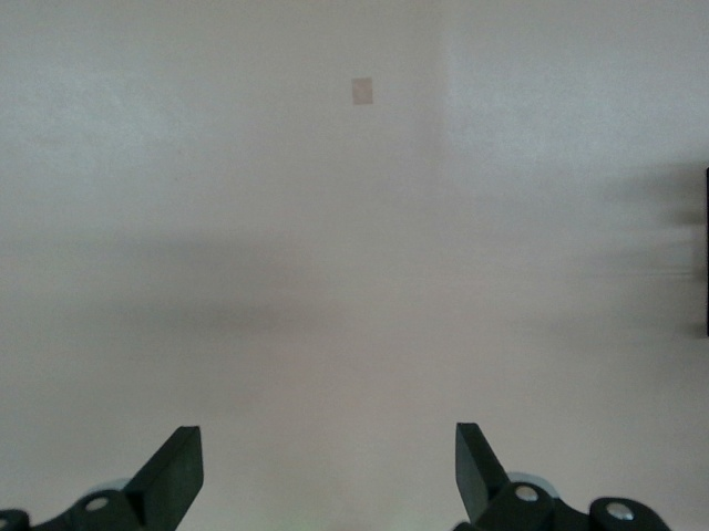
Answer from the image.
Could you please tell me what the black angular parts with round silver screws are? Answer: Probably the gripper's fingers
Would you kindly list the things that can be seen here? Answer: Pale surface, small beige rectangle, two black gripper fingers, dark edge at right
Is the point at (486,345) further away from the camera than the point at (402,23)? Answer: Yes
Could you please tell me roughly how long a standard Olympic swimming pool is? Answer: An Olympic swimming pool is 50 metres long.
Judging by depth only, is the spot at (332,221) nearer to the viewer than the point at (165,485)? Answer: No
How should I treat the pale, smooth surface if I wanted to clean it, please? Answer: Wipe gently with a soft cloth
